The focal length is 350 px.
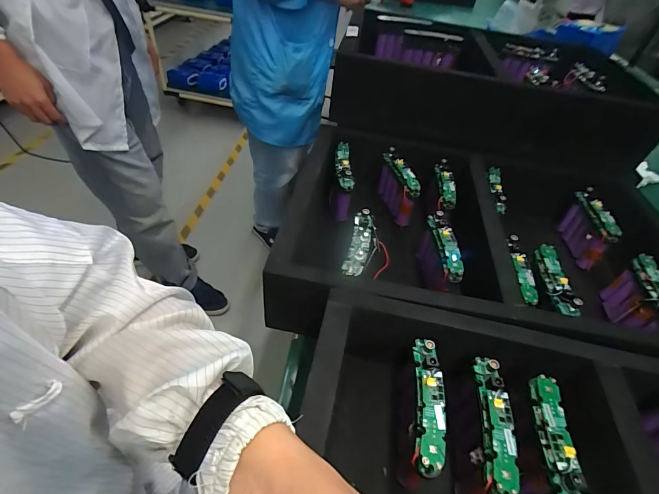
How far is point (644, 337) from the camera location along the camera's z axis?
364 millimetres

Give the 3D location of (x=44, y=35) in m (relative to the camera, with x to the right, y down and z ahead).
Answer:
(-0.575, -0.427, 0.703)

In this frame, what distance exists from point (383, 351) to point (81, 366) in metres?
0.285

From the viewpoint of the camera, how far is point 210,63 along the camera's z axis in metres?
2.387

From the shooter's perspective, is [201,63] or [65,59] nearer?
[65,59]

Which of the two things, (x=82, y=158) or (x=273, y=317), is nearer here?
(x=273, y=317)

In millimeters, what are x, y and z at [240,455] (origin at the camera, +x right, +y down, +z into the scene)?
(-53, 123, 205)

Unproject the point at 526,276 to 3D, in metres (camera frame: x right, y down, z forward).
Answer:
(0.239, 0.036, 0.425)

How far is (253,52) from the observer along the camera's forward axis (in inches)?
39.56

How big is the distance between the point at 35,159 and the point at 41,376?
119.6 centimetres

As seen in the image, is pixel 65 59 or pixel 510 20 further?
pixel 510 20

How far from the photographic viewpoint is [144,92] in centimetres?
95.0

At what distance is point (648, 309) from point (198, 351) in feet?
1.737

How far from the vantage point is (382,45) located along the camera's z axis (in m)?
0.779

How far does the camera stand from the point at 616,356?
34.5 cm

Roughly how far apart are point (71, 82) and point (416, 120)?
74.5 centimetres

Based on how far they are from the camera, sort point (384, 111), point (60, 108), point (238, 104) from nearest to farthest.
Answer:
1. point (384, 111)
2. point (60, 108)
3. point (238, 104)

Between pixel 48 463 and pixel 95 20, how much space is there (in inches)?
34.43

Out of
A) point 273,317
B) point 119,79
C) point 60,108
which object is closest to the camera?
point 273,317

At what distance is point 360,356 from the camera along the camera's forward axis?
41.7 cm

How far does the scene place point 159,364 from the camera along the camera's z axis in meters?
0.254

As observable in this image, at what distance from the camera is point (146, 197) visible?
38.95 inches

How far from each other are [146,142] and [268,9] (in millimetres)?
539
